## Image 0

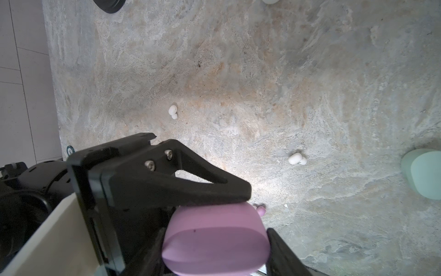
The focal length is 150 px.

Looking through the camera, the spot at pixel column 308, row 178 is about 26.5 cm away.
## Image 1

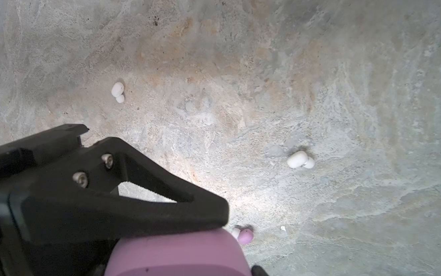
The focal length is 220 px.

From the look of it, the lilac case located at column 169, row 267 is 7.3 cm from the camera.
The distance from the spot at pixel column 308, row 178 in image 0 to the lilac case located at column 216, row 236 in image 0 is 24.7 cm.
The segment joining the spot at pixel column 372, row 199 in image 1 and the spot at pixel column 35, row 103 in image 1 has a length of 52.1 cm.
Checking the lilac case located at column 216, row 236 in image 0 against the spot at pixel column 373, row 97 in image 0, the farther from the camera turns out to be the spot at pixel column 373, row 97 in image 0.
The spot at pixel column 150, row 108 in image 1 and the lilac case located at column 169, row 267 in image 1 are 26.6 cm apart.
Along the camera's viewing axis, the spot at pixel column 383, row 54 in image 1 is 25.6 cm out.
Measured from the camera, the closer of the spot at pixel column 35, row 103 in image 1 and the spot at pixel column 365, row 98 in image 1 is the spot at pixel column 365, row 98 in image 1.
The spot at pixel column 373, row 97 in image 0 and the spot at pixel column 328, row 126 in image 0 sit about 6.2 cm from each other.
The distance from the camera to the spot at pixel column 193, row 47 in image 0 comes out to 30.0 cm.
